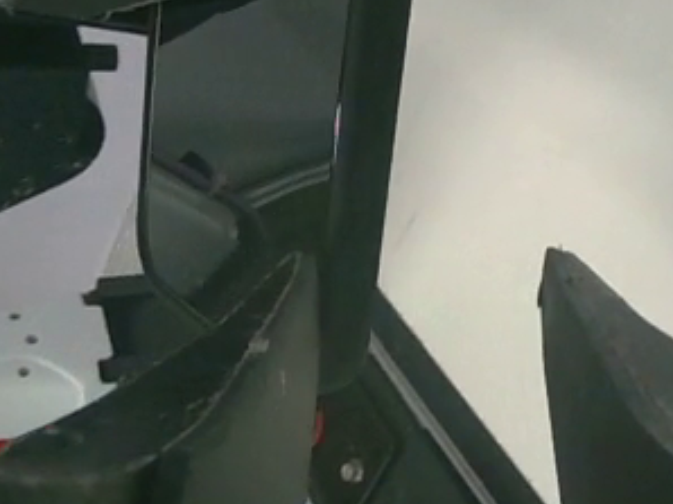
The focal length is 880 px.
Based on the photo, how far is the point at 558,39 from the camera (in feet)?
1.470

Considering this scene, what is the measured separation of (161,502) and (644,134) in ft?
1.233

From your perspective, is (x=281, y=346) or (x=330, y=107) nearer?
(x=281, y=346)

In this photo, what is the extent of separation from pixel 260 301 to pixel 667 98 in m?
0.326

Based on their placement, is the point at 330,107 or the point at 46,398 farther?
the point at 46,398

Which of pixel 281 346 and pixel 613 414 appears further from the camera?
pixel 281 346

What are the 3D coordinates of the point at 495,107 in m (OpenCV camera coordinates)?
(0.090, -0.081, 0.483)

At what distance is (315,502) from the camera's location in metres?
0.572

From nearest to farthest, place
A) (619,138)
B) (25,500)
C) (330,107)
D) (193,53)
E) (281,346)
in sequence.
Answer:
(25,500) → (281,346) → (330,107) → (193,53) → (619,138)

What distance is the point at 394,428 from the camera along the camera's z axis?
1.712 ft

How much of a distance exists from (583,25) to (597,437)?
1.231 ft

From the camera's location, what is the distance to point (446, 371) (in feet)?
1.639

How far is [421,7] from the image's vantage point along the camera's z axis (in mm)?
543

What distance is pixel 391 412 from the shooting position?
1.723 ft

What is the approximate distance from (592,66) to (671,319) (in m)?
0.133

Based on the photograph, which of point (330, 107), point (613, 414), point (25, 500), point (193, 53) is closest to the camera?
point (25, 500)

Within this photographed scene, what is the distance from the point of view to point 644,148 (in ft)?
1.315

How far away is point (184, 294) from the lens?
187 millimetres

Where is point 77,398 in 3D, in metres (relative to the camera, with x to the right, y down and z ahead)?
(-0.127, 0.072, 0.466)

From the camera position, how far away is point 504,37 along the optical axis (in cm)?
48.1

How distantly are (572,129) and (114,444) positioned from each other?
0.394 metres

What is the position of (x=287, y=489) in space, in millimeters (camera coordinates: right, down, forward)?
(-6, 30, 117)

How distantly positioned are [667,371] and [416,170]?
0.448 m
